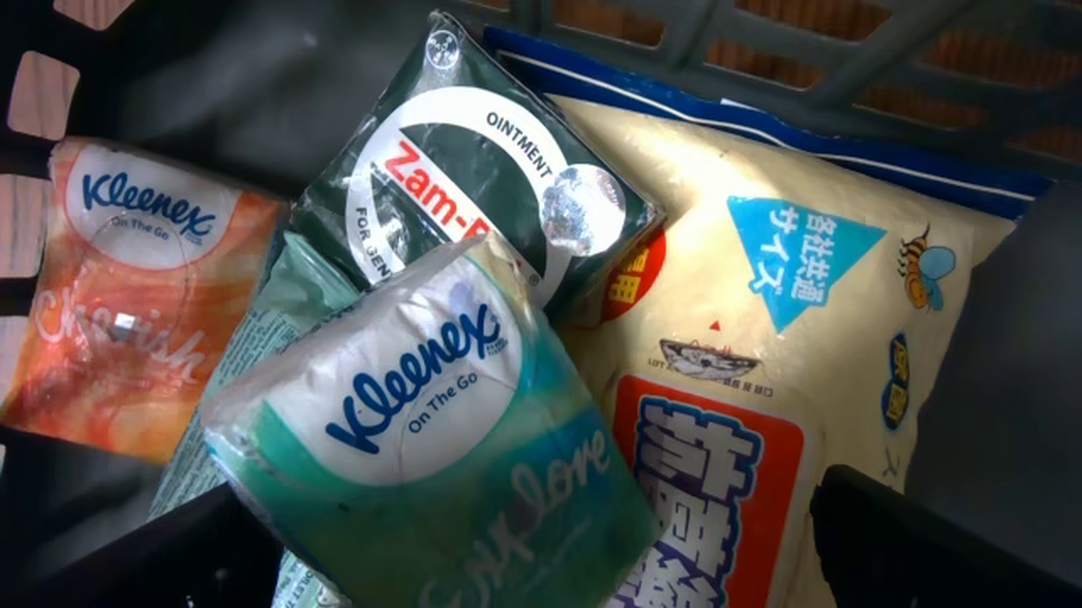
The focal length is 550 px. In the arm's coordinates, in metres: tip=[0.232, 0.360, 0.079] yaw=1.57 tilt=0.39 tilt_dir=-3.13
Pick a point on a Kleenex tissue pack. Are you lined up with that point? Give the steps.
Kleenex tissue pack: pixel (415, 453)
Going straight down, the gripper lands at: (539, 499)
Error right in the picture ≈ -0.017 m
Error up in the picture ≈ 0.015 m
Picture right, in the arm's axes = (cos(yaw), sin(yaw)) = (cos(1.57), sin(1.57)) = (0.001, 1.000)
Picture up, in the arm's axes = (-sin(yaw), cos(yaw)) = (-1.000, 0.001)
Move = error right · picture right + error up · picture up = -0.017 · (0.001, 1.000) + 0.015 · (-1.000, 0.001) = (-0.015, -0.017) m
Target = tip + move = (0.232, 0.360) + (-0.015, -0.017) = (0.217, 0.343) m
Length of the move = √((-0.015)² + (-0.017)²) = 0.023 m
Lined up (within 0.02 m)? 0.023 ≥ 0.02, so no
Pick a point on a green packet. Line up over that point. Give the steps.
Green packet: pixel (464, 162)
Going straight down, the gripper lands at: (539, 499)
Error right in the picture ≈ -0.016 m
Error up in the picture ≈ 0.062 m
Picture right, in the arm's axes = (cos(yaw), sin(yaw)) = (cos(1.57), sin(1.57)) = (0.001, 1.000)
Picture up, in the arm's axes = (-sin(yaw), cos(yaw)) = (-1.000, 0.001)
Move = error right · picture right + error up · picture up = -0.016 · (0.001, 1.000) + 0.062 · (-1.000, 0.001) = (-0.062, -0.016) m
Target = tip + move = (0.232, 0.360) + (-0.062, -0.016) = (0.170, 0.344) m
Length of the move = √((-0.062)² + (-0.016)²) = 0.064 m
Lined up already (within 0.02 m)? 0.064 ≥ 0.02, so no
